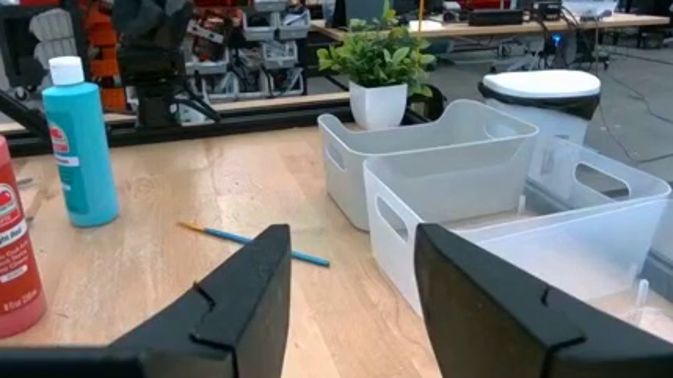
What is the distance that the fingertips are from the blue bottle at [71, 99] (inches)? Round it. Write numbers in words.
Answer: sixteen inches
